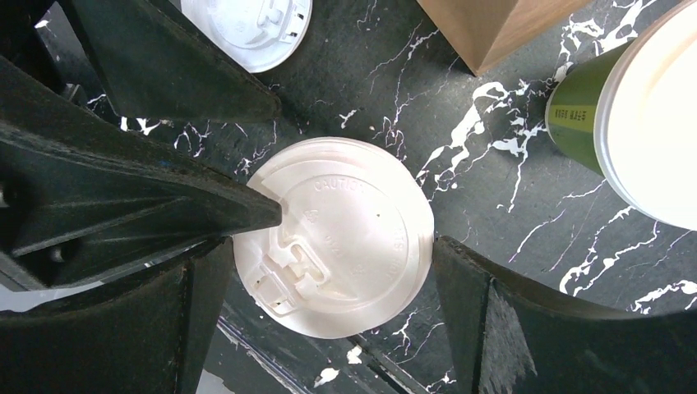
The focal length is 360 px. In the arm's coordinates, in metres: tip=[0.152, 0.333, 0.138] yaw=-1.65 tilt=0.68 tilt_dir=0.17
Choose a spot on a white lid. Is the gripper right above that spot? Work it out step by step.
White lid: at (332, 268)
Going straight down, the gripper lands at: (330, 242)
Offset right in the picture ≈ 0.001 m
Offset up in the picture ≈ -0.011 m
Picture right, in the arm's axes = (cos(yaw), sin(yaw)) = (cos(-1.65), sin(-1.65)) = (-0.079, -0.997)
Picture up, in the arm's axes = (-sin(yaw), cos(yaw)) = (0.997, -0.079)
Move = offset right · picture right + offset up · picture up = 0.001 · (-0.079, -0.997) + (-0.011) · (0.997, -0.079) = (-0.011, 0.000) m
Target = tip + move = (0.152, 0.333) + (-0.011, 0.000) = (0.141, 0.333) m
Length of the move = √((-0.011)² + 0.000²) = 0.011 m
Lined up (within 0.02 m)? 0.011 < 0.02, so yes
